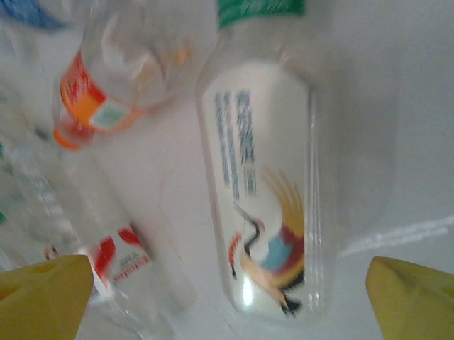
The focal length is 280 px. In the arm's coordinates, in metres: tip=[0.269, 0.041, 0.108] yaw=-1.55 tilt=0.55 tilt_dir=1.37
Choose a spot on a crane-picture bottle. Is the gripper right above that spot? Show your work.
Crane-picture bottle: at (262, 190)
Going straight down, the gripper lands at: (270, 223)
Gap right in the image ≈ -0.004 m
Gap up in the image ≈ 0.015 m
Image right, in the arm's axes = (cos(yaw), sin(yaw)) = (cos(-1.55), sin(-1.55)) = (0.021, -1.000)
Image up, in the arm's axes = (-sin(yaw), cos(yaw)) = (1.000, 0.021)
Move = gap right × image right + gap up × image up = -0.004 × (0.021, -1.000) + 0.015 × (1.000, 0.021) = (0.015, 0.004) m
Goal = tip + move = (0.269, 0.041) + (0.015, 0.004) = (0.284, 0.045) m
Length of the move = √(0.015² + 0.004²) = 0.016 m
Lined up (within 0.02 m)? 0.016 < 0.02, so yes
